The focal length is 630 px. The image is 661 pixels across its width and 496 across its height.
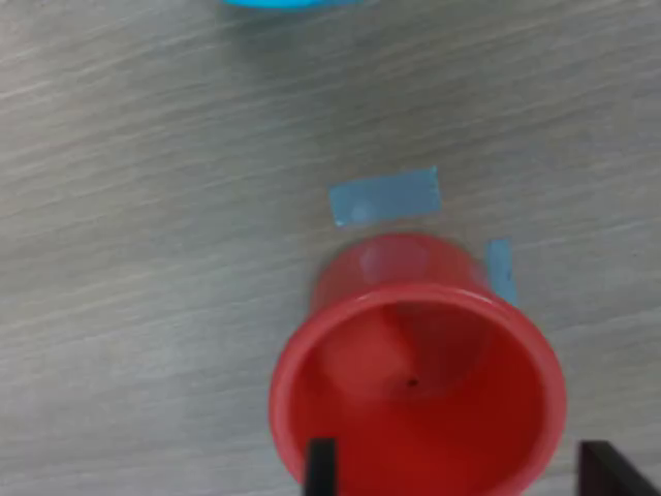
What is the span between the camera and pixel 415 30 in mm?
232

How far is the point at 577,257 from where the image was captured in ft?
0.859

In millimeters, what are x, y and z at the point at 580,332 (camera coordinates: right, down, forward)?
(108, 35, 274)

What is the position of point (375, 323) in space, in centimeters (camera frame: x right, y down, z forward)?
(2.0, 3.2, 26.9)

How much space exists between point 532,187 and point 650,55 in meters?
0.062

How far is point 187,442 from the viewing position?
0.993ft

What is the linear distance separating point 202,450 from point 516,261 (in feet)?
0.559

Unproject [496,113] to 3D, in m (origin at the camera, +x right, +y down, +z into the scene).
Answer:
(0.063, -0.052, 0.242)

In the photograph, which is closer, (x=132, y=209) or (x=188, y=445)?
(x=132, y=209)

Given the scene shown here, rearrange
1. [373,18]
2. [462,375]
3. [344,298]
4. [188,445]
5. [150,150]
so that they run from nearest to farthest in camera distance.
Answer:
[344,298] → [373,18] → [150,150] → [462,375] → [188,445]

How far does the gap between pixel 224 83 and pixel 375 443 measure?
15.2cm

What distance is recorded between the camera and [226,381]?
0.950 feet

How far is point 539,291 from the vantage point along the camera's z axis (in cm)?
26.8

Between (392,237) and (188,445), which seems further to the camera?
(188,445)

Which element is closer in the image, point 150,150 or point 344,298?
point 344,298

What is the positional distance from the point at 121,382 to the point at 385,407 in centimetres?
12.1

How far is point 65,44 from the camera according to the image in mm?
238

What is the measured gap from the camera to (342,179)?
0.831 ft

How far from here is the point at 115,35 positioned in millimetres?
236

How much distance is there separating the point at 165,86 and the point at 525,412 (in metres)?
0.177

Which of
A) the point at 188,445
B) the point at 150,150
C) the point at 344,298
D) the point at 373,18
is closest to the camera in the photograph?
the point at 344,298

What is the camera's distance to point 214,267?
0.269m
